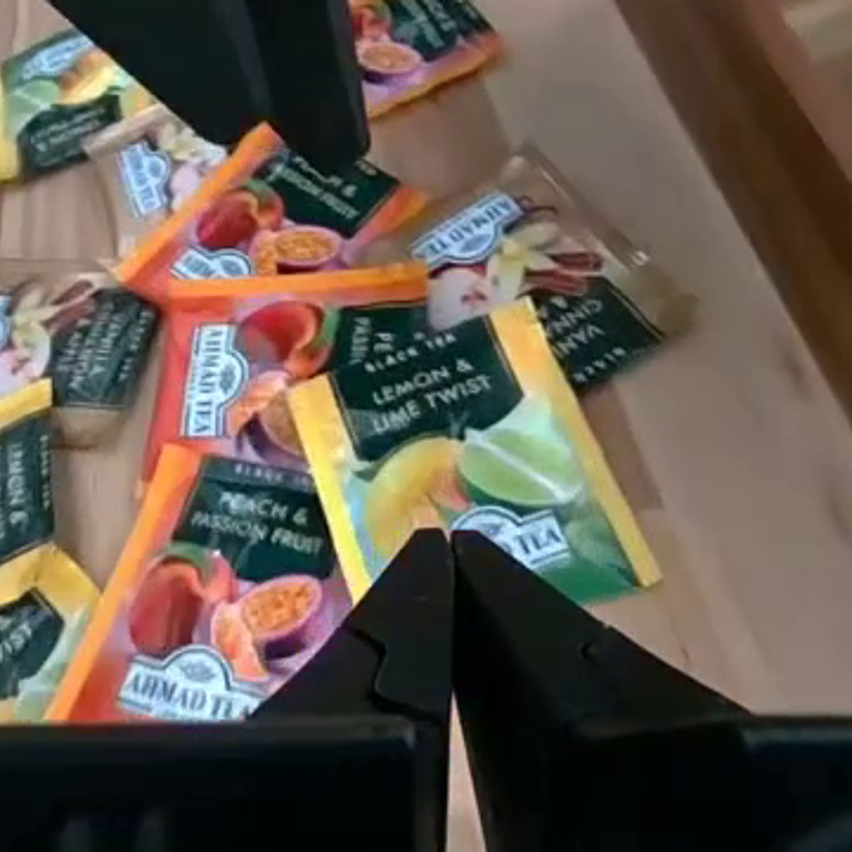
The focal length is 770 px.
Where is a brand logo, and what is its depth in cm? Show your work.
Location: (178, 689)
Edges: (124, 683), (237, 683)
Size in the image = 237 - 124 = 113 px
True size ≈ 2.7 cm
Distance = focal length · true size / size in the image = 770 · 2.7 / 113 = 18.4 cm
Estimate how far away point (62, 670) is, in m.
0.181
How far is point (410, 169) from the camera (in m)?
0.238
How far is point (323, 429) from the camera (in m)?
0.195
